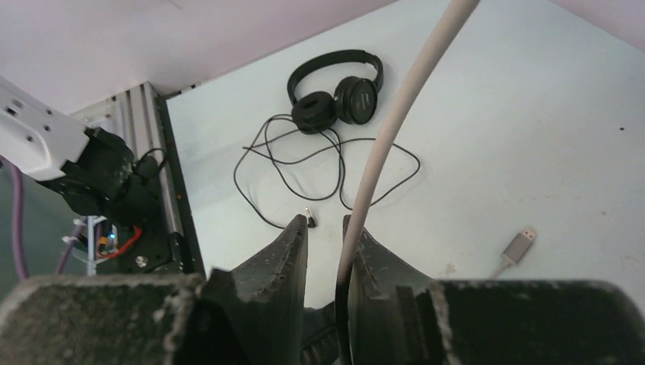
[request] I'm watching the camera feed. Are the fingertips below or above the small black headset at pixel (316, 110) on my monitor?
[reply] below
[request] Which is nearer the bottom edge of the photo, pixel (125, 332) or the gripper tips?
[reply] pixel (125, 332)
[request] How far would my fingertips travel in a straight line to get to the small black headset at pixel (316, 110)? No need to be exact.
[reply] 0.34 m
